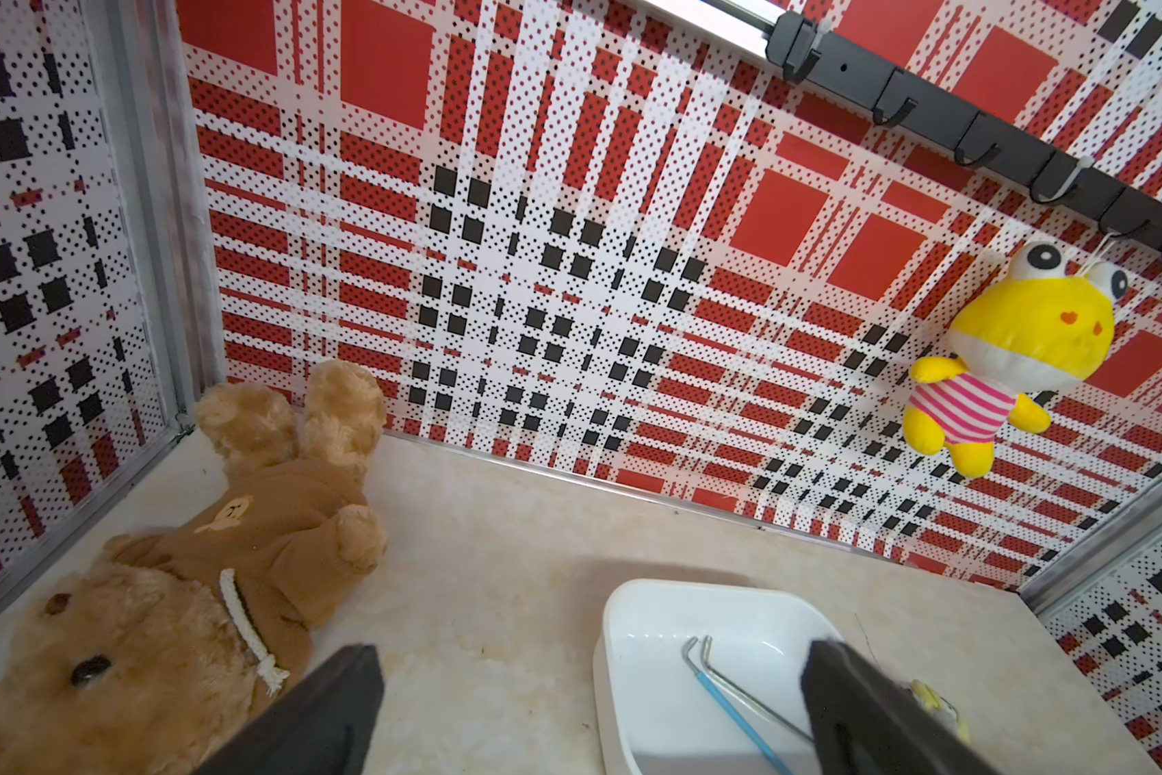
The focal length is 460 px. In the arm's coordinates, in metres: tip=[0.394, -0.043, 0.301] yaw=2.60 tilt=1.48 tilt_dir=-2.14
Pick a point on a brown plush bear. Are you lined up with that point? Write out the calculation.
Brown plush bear: at (211, 606)
Going straight down, the gripper lands: below the image
Error right in the image ≈ -0.159 m
Error up in the image ≈ 0.112 m
Image right, in the arm's axes = (cos(yaw), sin(yaw)) = (cos(2.60), sin(2.60)) = (-0.857, 0.516)
Image up, in the arm's axes = (-sin(yaw), cos(yaw)) = (-0.516, -0.857)
Move = error right · image right + error up · image up = -0.159 · (-0.857, 0.516) + 0.112 · (-0.516, -0.857) = (0.078, -0.178) m
Goal = tip + move = (0.394, -0.043) + (0.078, -0.178) = (0.472, -0.221) m
Length of the move = √(0.078² + (-0.178)²) = 0.194 m
Lined up (within 0.02 m)? 0.194 ≥ 0.02, so no
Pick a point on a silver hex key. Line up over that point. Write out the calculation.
Silver hex key: at (751, 692)
Going straight down, the gripper lands: below the image
Error right in the image ≈ 0.263 m
Error up in the image ≈ 0.183 m
Image right, in the arm's axes = (cos(yaw), sin(yaw)) = (cos(2.60), sin(2.60)) = (-0.857, 0.516)
Image up, in the arm's axes = (-sin(yaw), cos(yaw)) = (-0.516, -0.857)
Move = error right · image right + error up · image up = 0.263 · (-0.857, 0.516) + 0.183 · (-0.516, -0.857) = (-0.320, -0.021) m
Goal = tip + move = (0.394, -0.043) + (-0.320, -0.021) = (0.074, -0.064) m
Length of the move = √((-0.320)² + (-0.021)²) = 0.321 m
Lined up before the move (within 0.02 m)? 0.321 ≥ 0.02, so no
